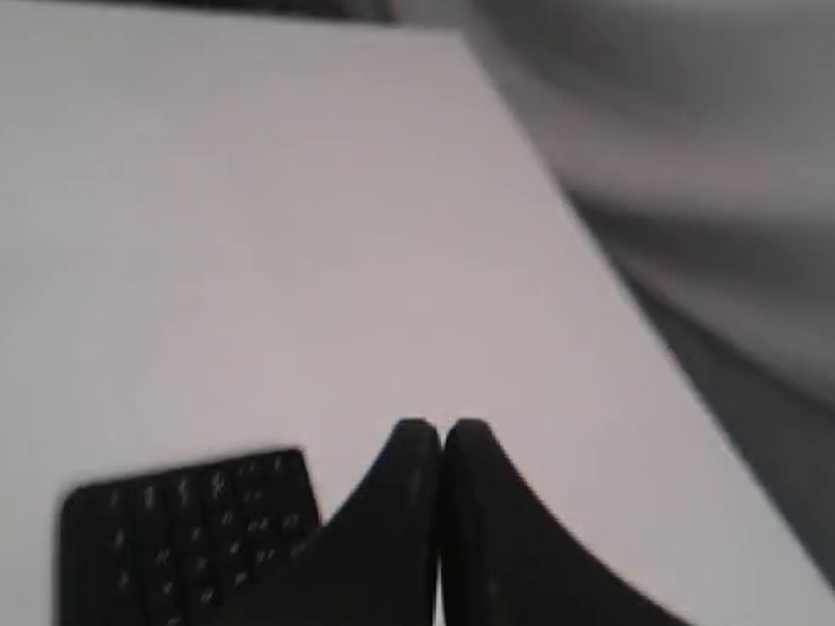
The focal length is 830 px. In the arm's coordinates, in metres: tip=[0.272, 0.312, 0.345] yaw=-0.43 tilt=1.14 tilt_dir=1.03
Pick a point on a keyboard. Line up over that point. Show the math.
Keyboard: pixel (157, 547)
Spot straight below the gripper: below the picture
Gap right in the picture ≈ -0.064 m
Gap up in the picture ≈ 0.168 m
Picture right, in the arm's axes = (cos(yaw), sin(yaw)) = (cos(-0.43), sin(-0.43)) = (0.909, -0.417)
Picture up, in the arm's axes = (-sin(yaw), cos(yaw)) = (0.417, 0.909)
Move = gap right · picture right + gap up · picture up = -0.064 · (0.909, -0.417) + 0.168 · (0.417, 0.909) = (0.012, 0.179) m
New position = tip + move = (0.272, 0.312) + (0.012, 0.179) = (0.284, 0.491) m
Length of the move = √(0.012² + 0.179²) = 0.179 m
Lined up before the move (within 0.02 m)? 0.179 ≥ 0.02, so no
